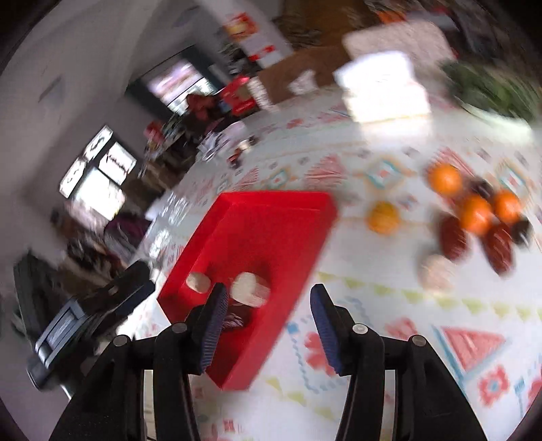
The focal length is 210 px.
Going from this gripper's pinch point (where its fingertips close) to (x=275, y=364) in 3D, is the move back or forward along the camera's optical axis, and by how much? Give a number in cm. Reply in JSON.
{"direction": "forward", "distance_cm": 4.7}

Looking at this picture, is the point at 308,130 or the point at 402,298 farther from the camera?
the point at 308,130

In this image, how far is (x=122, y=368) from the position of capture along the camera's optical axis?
0.048 m

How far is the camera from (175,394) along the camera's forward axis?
1.71 inches

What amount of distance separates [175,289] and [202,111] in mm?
3528

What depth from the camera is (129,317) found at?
1.419ft

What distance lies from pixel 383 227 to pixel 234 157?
1.467 feet

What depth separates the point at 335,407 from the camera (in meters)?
0.120

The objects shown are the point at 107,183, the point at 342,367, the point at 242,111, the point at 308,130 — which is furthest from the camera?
the point at 107,183

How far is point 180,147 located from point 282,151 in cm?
390.4

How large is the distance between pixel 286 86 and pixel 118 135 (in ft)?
16.577

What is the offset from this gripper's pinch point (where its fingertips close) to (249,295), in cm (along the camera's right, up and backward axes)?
(-1.9, -2.4, -7.2)

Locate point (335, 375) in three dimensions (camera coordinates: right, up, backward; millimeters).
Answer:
(57, -118, -139)

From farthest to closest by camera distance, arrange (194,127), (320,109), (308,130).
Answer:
(194,127), (320,109), (308,130)

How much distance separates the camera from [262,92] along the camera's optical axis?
2.653 ft

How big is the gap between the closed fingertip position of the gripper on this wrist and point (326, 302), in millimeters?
46

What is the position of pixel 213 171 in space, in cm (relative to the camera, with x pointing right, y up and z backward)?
(-16.3, 18.9, -59.3)

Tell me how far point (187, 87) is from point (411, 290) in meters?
6.401

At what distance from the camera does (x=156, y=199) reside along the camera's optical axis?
14.291 ft

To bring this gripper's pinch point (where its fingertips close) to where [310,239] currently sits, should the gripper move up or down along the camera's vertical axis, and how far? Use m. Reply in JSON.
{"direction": "up", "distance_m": 0.032}

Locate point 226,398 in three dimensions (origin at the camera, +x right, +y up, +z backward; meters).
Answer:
(-0.046, -0.184, -0.177)

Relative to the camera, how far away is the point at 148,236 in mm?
664

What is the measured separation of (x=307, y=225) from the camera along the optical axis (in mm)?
249

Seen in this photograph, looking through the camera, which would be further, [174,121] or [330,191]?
[174,121]

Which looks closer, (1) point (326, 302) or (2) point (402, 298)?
(1) point (326, 302)

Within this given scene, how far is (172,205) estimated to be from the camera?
668 mm

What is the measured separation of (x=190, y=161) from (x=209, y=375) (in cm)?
414.4
